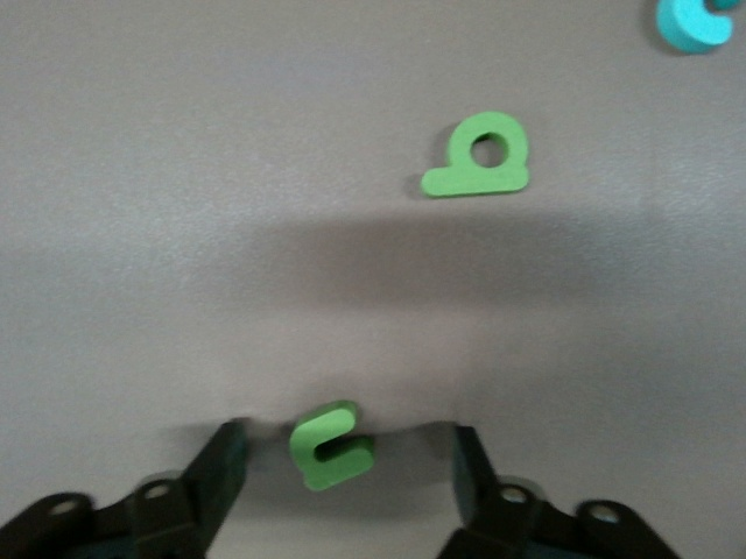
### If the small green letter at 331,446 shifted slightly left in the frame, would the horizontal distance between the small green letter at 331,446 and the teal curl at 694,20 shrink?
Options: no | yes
no

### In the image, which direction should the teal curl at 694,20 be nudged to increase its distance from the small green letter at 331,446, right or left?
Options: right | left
right

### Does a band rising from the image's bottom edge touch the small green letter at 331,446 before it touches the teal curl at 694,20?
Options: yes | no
yes

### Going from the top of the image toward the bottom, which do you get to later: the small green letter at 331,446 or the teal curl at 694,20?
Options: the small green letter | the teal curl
the small green letter

